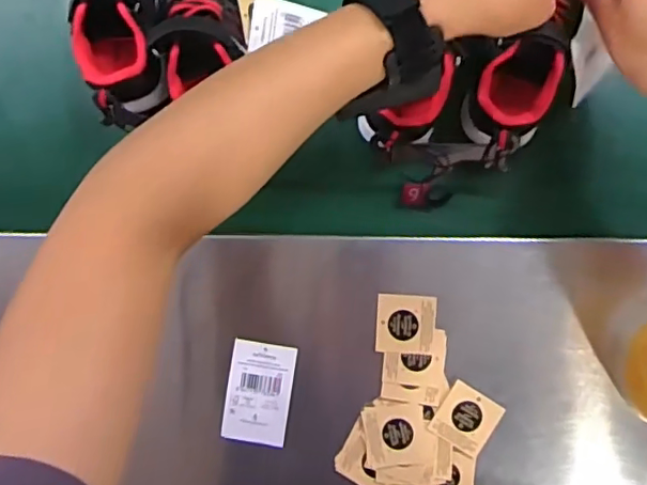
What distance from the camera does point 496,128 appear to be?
42.9 centimetres

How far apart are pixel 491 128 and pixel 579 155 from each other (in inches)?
3.83

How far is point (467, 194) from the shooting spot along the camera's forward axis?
496mm

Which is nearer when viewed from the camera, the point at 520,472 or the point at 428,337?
the point at 428,337

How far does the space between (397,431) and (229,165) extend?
273 mm

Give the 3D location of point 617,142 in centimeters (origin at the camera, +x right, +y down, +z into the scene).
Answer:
(22.7, -7.7, 47.8)

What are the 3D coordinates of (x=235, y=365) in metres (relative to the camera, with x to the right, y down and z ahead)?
(-0.068, 0.096, 0.477)

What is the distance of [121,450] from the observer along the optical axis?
0.255 metres

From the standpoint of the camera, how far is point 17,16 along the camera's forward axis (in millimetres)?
493

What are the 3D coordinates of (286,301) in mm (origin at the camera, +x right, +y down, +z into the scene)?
(-46, 72, 744)

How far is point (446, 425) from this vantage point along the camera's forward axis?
46.7 cm

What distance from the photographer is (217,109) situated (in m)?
0.292

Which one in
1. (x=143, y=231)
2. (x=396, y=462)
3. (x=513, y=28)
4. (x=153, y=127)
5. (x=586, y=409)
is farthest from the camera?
(x=586, y=409)

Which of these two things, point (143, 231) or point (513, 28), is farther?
point (513, 28)

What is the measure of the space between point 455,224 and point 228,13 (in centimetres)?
23.9

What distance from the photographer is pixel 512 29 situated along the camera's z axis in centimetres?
34.7

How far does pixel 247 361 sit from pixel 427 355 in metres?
0.138

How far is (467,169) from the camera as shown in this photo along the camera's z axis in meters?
0.488

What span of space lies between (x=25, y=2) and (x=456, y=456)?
495 mm

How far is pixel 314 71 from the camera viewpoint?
30.4 centimetres

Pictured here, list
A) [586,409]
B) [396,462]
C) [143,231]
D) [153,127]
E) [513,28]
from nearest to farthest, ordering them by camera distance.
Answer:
[143,231], [153,127], [513,28], [396,462], [586,409]

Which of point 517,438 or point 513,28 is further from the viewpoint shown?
point 517,438

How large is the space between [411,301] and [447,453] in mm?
118
